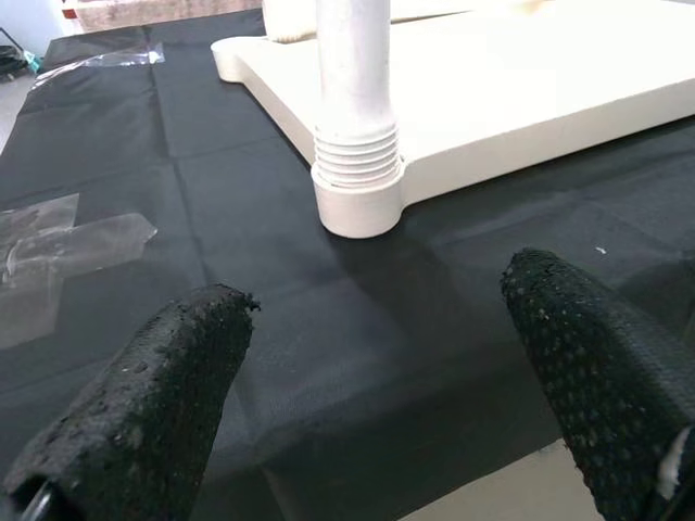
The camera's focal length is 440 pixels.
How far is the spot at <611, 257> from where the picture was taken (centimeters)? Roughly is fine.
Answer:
24 cm
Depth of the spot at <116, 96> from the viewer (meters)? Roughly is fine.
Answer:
0.50 m
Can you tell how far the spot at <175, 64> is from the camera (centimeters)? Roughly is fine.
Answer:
57 cm
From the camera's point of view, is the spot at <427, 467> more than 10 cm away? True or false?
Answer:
true
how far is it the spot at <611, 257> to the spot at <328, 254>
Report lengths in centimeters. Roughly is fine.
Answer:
16 cm
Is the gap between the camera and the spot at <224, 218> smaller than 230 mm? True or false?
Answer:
false
